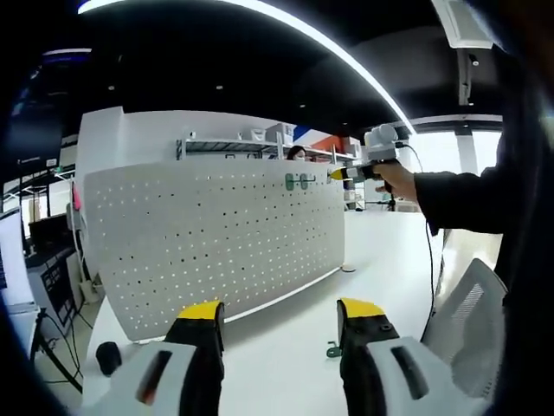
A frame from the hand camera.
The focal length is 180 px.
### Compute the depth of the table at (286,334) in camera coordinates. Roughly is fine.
About 33 cm.

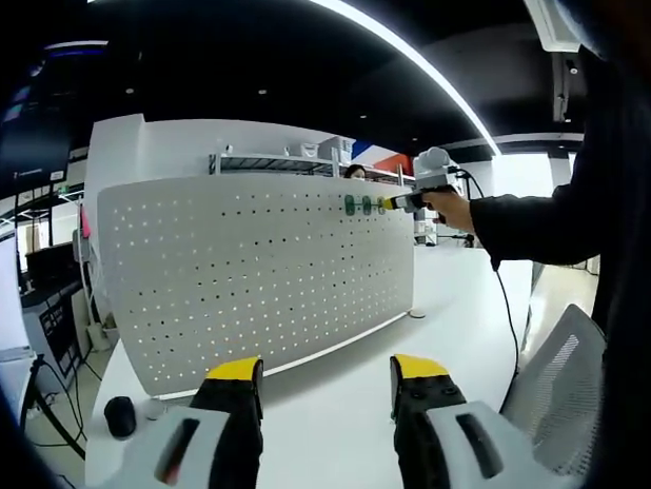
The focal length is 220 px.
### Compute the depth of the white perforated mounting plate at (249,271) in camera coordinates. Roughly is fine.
About 35 cm.

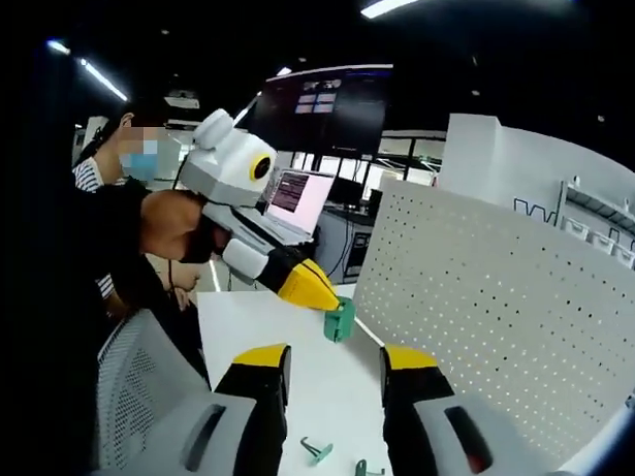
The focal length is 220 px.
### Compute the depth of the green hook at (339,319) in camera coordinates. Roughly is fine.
About 17 cm.

